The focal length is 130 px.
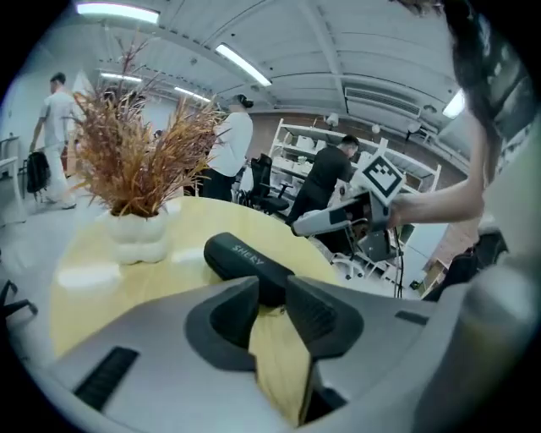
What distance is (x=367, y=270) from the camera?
1.658m

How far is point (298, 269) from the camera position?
0.270 meters

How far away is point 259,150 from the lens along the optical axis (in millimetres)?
3369

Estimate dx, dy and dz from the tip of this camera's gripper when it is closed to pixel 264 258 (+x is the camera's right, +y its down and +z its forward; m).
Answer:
(-0.019, 0.013, 0.075)

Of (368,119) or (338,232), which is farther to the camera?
(368,119)

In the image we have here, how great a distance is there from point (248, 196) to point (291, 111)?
8.435 ft

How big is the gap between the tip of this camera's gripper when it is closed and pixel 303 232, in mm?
77

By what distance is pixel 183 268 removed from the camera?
0.174m

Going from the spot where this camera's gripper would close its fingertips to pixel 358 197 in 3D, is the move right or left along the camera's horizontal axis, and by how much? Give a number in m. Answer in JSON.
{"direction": "right", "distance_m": 0.115}

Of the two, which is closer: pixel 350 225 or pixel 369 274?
pixel 350 225

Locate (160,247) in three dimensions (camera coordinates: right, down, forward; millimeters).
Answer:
(-169, 51, 154)

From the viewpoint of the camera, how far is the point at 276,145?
2395mm

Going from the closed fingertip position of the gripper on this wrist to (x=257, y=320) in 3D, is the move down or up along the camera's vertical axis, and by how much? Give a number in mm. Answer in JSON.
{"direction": "down", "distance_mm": 90}

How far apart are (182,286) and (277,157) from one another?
2.758m

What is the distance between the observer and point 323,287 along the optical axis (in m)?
0.068

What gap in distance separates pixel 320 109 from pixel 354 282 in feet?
11.132

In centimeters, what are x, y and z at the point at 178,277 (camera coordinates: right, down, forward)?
(-14.0, 9.7, 15.6)

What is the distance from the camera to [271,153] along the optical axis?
2510mm

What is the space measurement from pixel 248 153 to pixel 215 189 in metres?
2.738

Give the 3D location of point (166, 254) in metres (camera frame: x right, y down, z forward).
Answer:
(-0.181, 0.069, 0.178)

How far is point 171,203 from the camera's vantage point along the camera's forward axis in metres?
0.343

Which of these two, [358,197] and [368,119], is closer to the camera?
[358,197]

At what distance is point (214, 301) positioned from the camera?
2.23 inches

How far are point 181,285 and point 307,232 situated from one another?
0.196m

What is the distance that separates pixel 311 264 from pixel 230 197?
1.472 metres

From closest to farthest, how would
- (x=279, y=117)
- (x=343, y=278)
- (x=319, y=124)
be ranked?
(x=343, y=278), (x=319, y=124), (x=279, y=117)

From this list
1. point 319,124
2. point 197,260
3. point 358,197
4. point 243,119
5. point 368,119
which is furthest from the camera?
point 319,124
